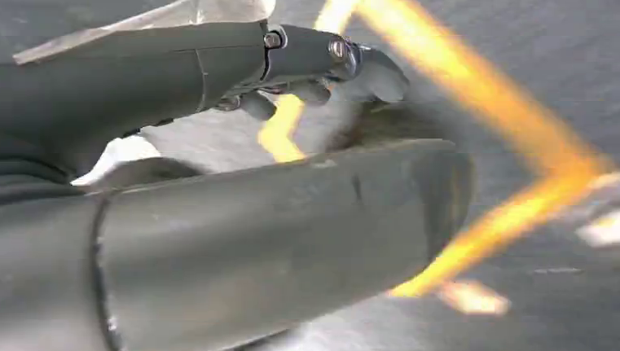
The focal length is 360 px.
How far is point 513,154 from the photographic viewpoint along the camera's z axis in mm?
604

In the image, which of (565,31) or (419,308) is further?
(419,308)

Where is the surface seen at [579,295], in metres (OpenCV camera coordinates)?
(0.470, 0.209, 0.613)

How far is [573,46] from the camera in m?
0.500

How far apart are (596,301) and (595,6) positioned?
470 millimetres

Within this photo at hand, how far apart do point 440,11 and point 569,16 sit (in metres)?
0.184

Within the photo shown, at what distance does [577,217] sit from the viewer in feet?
1.865

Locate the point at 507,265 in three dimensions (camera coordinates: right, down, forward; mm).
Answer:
(380, 172, 677)

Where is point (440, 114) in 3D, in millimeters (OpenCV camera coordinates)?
(241, -113, 658)

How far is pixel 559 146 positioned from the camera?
55.6 cm

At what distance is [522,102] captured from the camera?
56.7 cm

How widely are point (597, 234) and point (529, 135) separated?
0.188 m

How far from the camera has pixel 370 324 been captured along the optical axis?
995 millimetres

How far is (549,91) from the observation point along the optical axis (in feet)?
1.765

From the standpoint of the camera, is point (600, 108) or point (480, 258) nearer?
point (600, 108)

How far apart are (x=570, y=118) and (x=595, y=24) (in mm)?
130

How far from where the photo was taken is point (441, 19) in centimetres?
60.1

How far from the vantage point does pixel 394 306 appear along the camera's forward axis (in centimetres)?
90.7

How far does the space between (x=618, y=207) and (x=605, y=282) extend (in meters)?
0.140

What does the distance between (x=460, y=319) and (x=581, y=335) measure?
0.221 metres

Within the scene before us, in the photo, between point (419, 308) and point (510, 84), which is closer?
point (510, 84)
